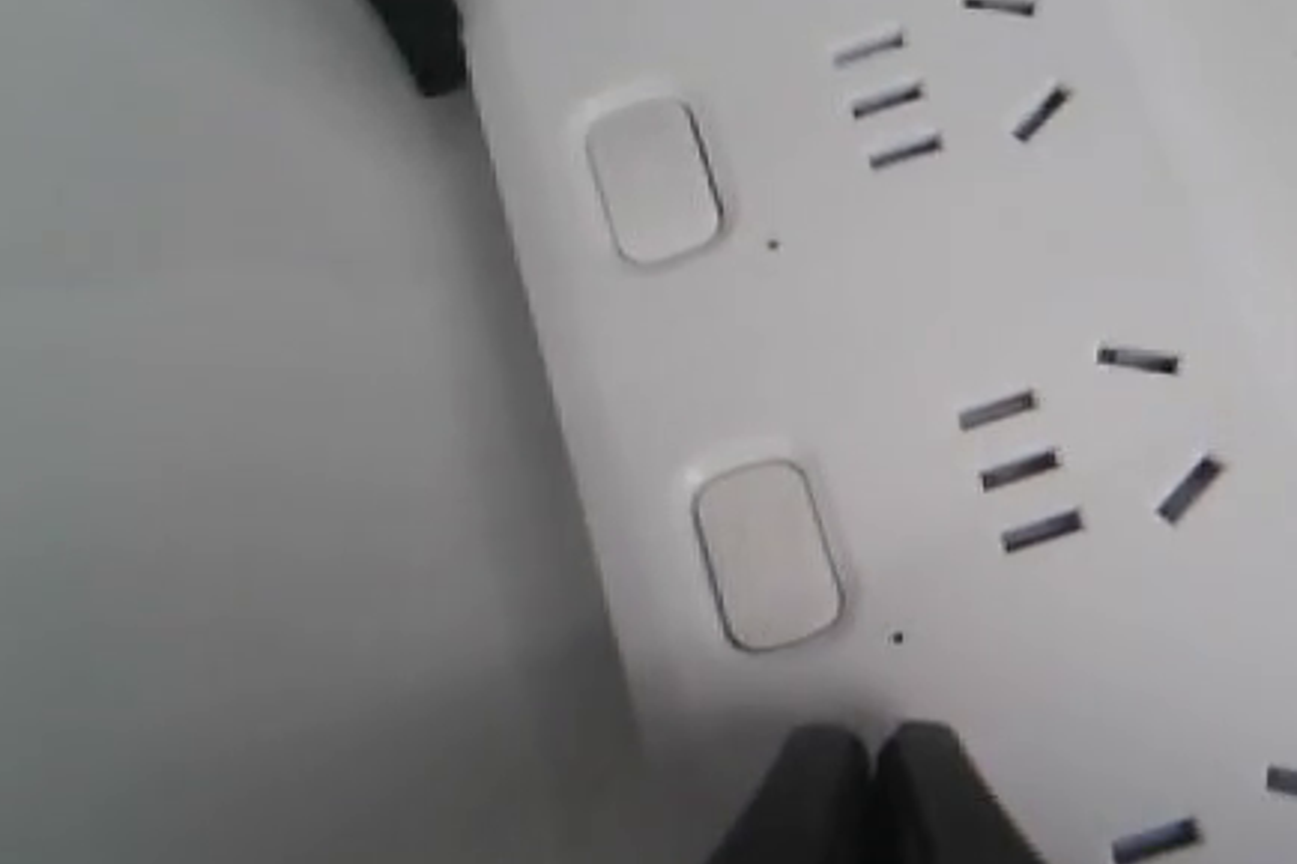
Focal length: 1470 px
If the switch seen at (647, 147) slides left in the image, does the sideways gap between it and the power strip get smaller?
no
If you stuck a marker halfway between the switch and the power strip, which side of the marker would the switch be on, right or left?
left
